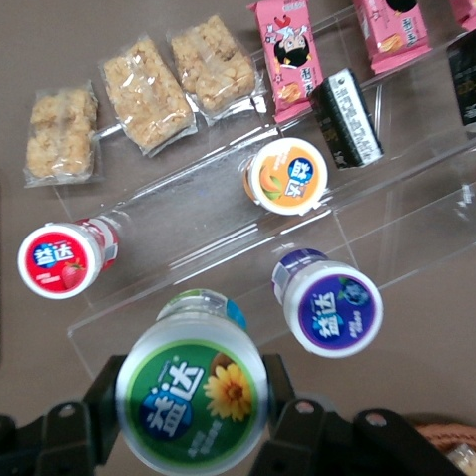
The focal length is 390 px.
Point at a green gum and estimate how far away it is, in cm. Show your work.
Pixel: (191, 399)
Edges: (118, 425), (259, 355)
Apparent span = √((259 − 118)² + (425 − 355)²) = 157 px
True span ≈ 5.4 cm
Distance from the camera = focal length × true span / apparent span = 390 × 5.4 / 157 = 13.4 cm
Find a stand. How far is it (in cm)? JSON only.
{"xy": [200, 256], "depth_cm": 44.6}
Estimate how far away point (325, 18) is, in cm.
42.2
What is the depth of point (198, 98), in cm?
38.9
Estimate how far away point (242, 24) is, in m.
0.422
